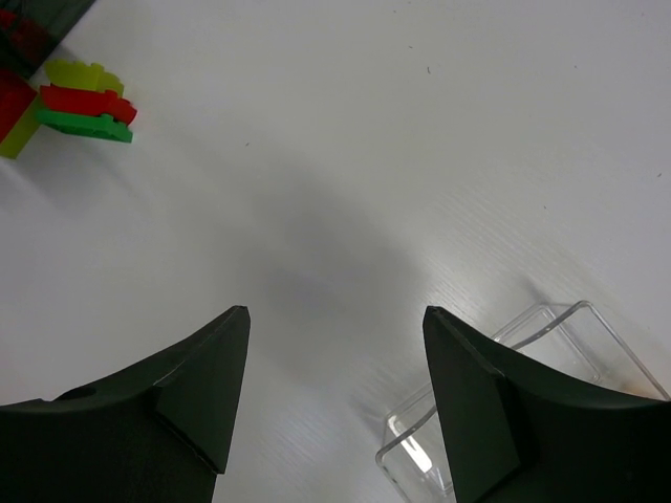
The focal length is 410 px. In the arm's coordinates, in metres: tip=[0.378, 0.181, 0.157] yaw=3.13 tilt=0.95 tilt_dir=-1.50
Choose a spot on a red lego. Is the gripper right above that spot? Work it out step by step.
Red lego: at (91, 104)
Spot straight below the gripper: (363, 304)
Offset right in the image ~ -0.207 m
Offset up in the image ~ 0.156 m
Image right, in the arm's axes = (cos(yaw), sin(yaw)) = (cos(3.13), sin(3.13)) = (-1.000, 0.012)
Image up, in the arm's axes = (-sin(yaw), cos(yaw)) = (-0.012, -1.000)
Move = offset right * image right + offset up * image up = -0.207 * (-1.000, 0.012) + 0.156 * (-0.012, -1.000) = (0.205, -0.158) m
Target = tip + move = (0.378, 0.181) + (0.205, -0.158) = (0.583, 0.023) m
Length of the move = sqrt(0.205**2 + (-0.158)**2) = 0.259 m
Lined up (within 0.02 m)? 0.259 >= 0.02, so no
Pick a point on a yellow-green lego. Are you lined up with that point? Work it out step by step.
Yellow-green lego: at (66, 73)
Spot straight below the gripper: (363, 304)
Offset right in the image ~ -0.228 m
Offset up in the image ~ 0.181 m
Image right, in the arm's axes = (cos(yaw), sin(yaw)) = (cos(3.13), sin(3.13)) = (-1.000, 0.012)
Image up, in the arm's axes = (-sin(yaw), cos(yaw)) = (-0.012, -1.000)
Move = offset right * image right + offset up * image up = -0.228 * (-1.000, 0.012) + 0.181 * (-0.012, -1.000) = (0.226, -0.184) m
Target = tip + move = (0.378, 0.181) + (0.226, -0.184) = (0.604, -0.003) m
Length of the move = sqrt(0.226**2 + (-0.184)**2) = 0.291 m
Lined up (within 0.02 m)? 0.291 >= 0.02, so no
